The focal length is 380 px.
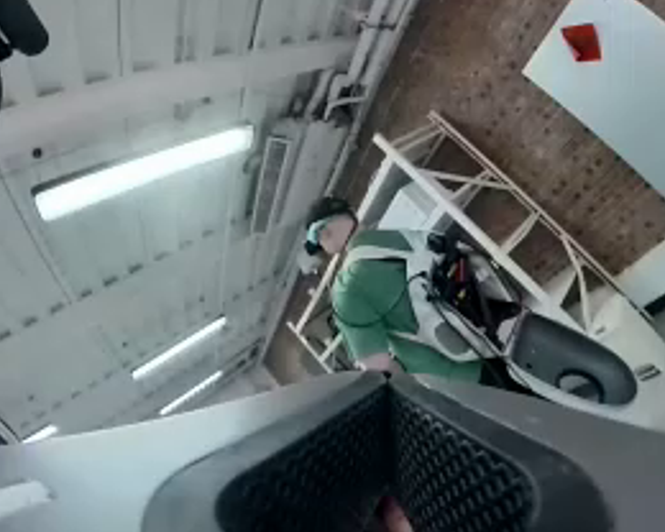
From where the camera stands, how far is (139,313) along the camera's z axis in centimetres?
364.4

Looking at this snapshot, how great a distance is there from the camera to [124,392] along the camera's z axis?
4628 mm

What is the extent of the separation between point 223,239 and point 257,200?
698 mm

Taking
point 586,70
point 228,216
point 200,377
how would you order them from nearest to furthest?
1. point 586,70
2. point 228,216
3. point 200,377

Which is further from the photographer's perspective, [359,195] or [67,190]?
[359,195]

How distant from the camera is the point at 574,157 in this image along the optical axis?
1.94 meters

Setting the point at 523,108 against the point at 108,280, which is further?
the point at 108,280

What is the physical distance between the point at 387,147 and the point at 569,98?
1043mm

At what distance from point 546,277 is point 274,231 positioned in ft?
8.99

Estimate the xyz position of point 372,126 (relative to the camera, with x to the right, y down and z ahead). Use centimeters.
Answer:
(30.7, -111.7, 297.1)

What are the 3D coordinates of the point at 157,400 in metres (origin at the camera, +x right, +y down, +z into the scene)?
(-2.483, 1.950, 5.448)

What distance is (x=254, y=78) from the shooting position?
2.14 metres

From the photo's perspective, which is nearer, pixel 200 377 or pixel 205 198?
pixel 205 198

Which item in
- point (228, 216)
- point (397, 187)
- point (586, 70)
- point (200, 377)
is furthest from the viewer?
point (200, 377)

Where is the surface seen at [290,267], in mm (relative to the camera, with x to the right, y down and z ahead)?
(-548, 24, 5116)

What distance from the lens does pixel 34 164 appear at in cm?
173.5

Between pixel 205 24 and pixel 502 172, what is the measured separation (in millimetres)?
2021

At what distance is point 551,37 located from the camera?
120.8 cm

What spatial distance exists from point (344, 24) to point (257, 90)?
779mm

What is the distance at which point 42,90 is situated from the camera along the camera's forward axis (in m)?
1.47

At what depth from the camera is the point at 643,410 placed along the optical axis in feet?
4.96

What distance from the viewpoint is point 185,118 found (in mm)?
2219

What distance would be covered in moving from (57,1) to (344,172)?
258.5 cm
